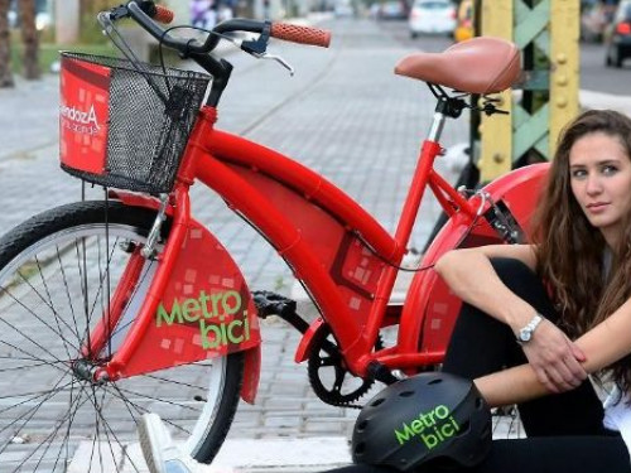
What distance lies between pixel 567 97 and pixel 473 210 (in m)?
3.10

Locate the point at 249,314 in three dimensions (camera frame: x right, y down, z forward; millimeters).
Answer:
(-166, 196, 4858)

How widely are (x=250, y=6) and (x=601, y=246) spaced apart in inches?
2759

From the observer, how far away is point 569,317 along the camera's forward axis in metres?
4.19

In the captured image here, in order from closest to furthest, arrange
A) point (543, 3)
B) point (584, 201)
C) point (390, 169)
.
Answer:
1. point (584, 201)
2. point (543, 3)
3. point (390, 169)

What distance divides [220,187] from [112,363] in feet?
1.66

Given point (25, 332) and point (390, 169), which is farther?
point (390, 169)

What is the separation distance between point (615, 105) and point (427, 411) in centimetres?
605

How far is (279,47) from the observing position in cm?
4999

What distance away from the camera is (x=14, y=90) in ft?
93.9

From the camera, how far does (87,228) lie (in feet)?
15.3

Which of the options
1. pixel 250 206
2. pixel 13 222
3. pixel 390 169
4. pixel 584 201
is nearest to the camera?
pixel 584 201

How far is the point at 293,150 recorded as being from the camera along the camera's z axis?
17280 millimetres

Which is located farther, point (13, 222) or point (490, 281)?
point (13, 222)

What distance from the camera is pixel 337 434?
234 inches

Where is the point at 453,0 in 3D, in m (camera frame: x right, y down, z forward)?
(4.55, -7.77, 63.91)

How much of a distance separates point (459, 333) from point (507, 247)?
12.5 inches

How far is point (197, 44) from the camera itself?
4584 millimetres

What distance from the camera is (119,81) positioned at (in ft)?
14.7

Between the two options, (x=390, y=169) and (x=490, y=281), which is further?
(x=390, y=169)

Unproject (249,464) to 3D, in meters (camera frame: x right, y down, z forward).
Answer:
(-0.18, 0.63, 5.33)

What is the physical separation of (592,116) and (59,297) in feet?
6.89

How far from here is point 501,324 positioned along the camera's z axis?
162 inches
